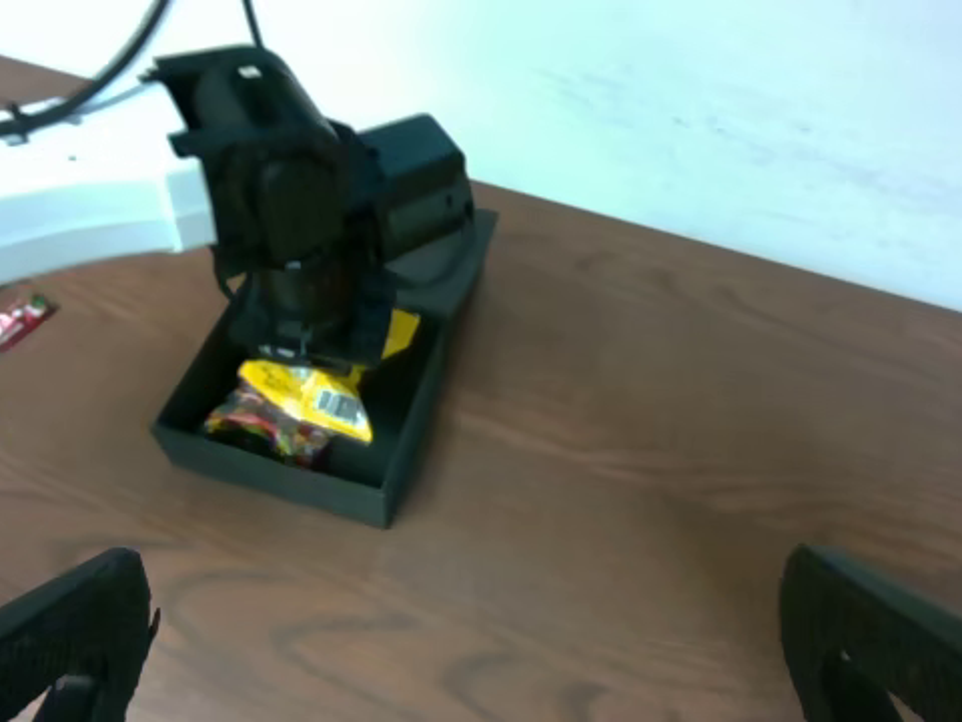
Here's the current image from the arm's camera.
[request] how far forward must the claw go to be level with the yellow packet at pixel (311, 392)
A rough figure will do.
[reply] around 39 centimeters
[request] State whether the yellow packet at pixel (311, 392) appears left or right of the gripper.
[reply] left
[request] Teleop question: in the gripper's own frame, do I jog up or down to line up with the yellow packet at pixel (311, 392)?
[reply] down
